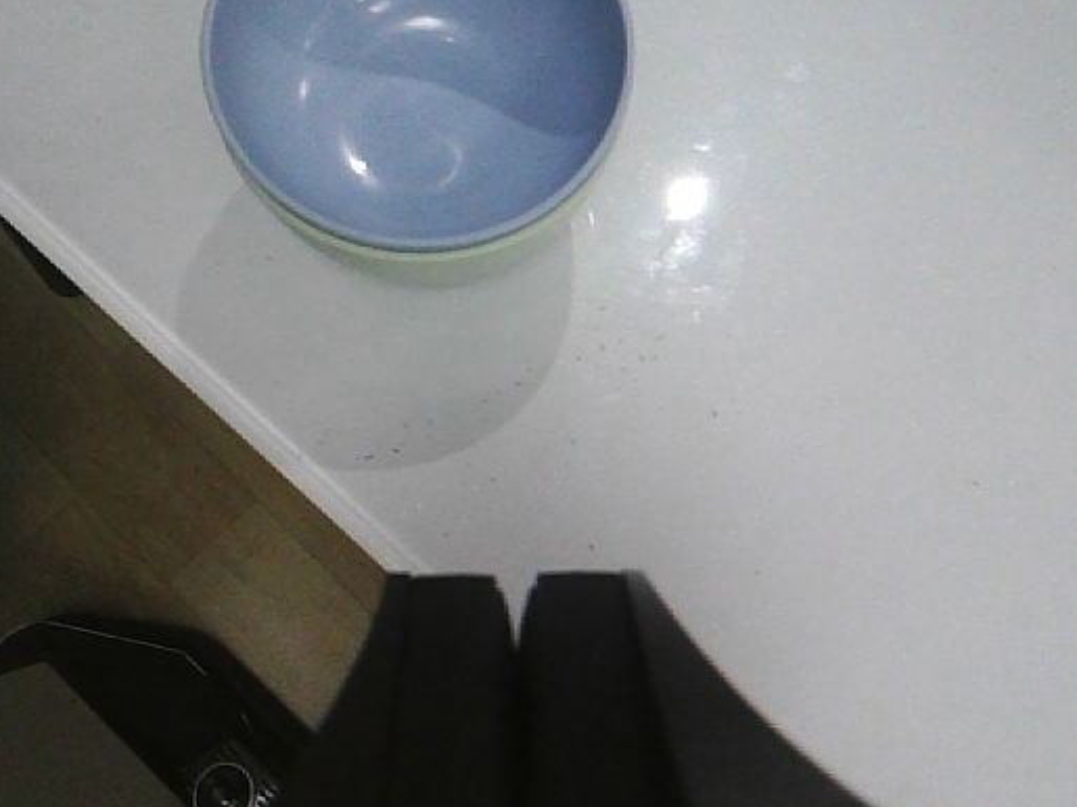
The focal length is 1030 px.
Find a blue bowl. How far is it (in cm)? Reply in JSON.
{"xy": [417, 53], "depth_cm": 39.2}
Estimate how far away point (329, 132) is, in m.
0.385
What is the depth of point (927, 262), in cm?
39.4
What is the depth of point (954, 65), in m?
0.430
